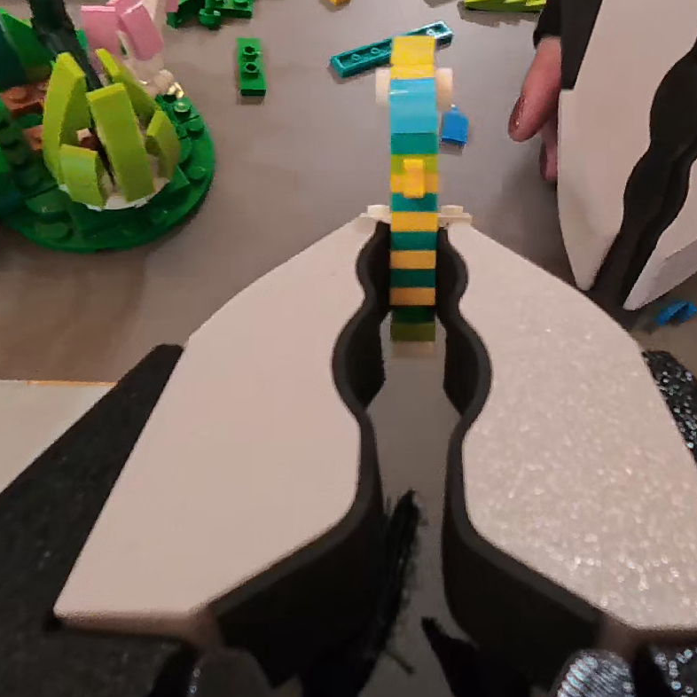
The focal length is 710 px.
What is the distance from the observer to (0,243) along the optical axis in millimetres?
196

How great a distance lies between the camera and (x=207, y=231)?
205 mm

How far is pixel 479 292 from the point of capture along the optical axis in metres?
0.104

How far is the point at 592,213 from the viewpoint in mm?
184

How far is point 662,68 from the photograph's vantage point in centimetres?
17.2

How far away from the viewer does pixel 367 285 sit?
0.357ft

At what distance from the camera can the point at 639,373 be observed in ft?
0.294
